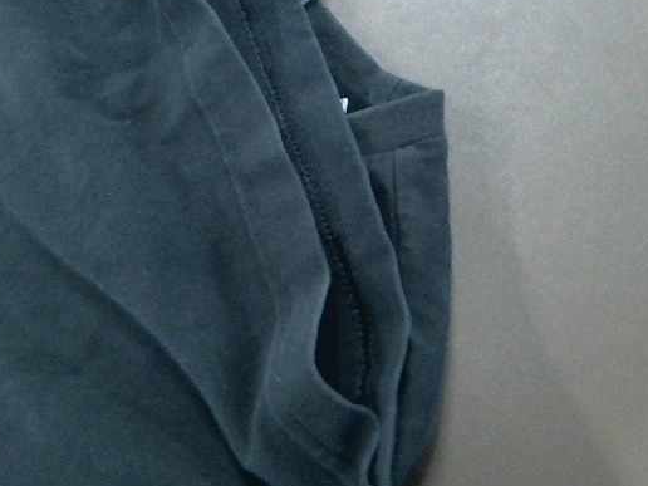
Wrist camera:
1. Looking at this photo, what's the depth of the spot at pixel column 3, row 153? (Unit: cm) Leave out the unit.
22
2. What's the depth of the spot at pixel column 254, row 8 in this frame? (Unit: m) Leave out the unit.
0.21
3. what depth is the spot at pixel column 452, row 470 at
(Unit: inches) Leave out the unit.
7
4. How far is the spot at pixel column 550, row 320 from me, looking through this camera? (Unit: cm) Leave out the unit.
17
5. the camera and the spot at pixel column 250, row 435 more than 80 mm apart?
Yes.
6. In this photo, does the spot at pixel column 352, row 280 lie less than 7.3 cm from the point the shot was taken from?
No.
